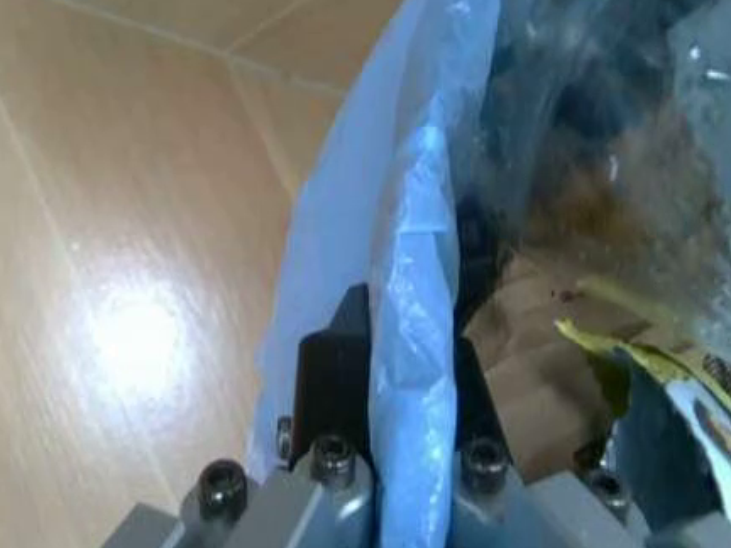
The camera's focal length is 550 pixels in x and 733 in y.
what depth is pixel (65, 540) at
[centimetres] Reply in plain English.
=> The scene depth at pixel (65, 540) is 30.8 cm.
Along the viewing direction, how far away is pixel (166, 281) (centimetres)? Reply in plain English.
=> Seen from the camera, pixel (166, 281) lies at a depth of 34.6 cm.
How far does the camera sit from pixel (335, 342) (centimetres)? Reply in plain English.
=> The range from the camera to pixel (335, 342) is 11.7 cm.
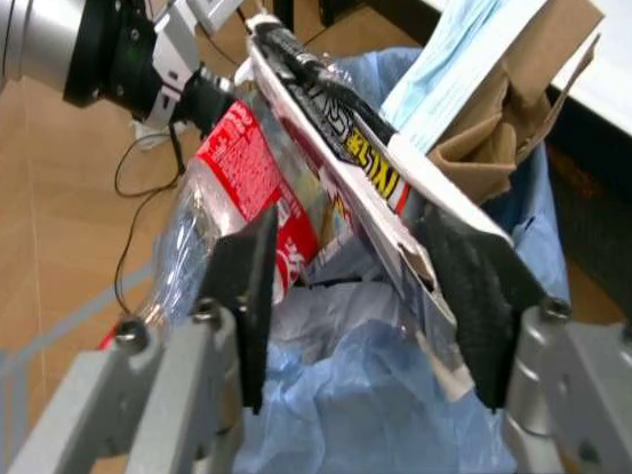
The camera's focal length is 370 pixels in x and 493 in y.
what depth is pixel (70, 16) at
[centimetres] Reply in plain English.
=> The scene depth at pixel (70, 16) is 22.4 cm.
Along the viewing direction, how far away is pixel (71, 319) (centimetres)? Reply in plain English.
=> Seen from the camera, pixel (71, 319) lies at a depth of 123.3 cm.
How far does the camera sit from pixel (17, 291) (centimetres)? Reply in plain English.
=> The range from the camera to pixel (17, 291) is 132.2 cm.
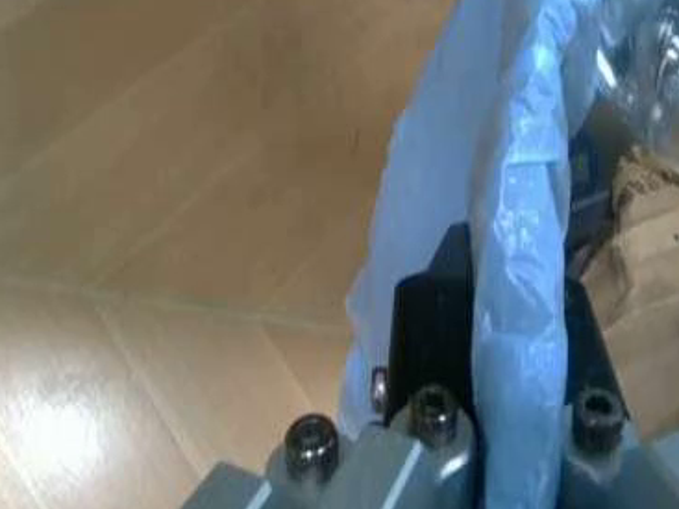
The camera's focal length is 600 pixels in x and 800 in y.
what depth is pixel (12, 23) at
[centimetres] Reply in plain English.
=> The scene depth at pixel (12, 23) is 83.8 cm.
Along the viewing direction, how far away is pixel (333, 273) (centimetres)? Reply in plain English.
=> Seen from the camera, pixel (333, 273) lies at a depth of 84.0 cm.
How far does the camera sit from pixel (226, 260) (centimetres)? Reply in plain English.
=> The range from the camera to pixel (226, 260) is 82.0 cm.
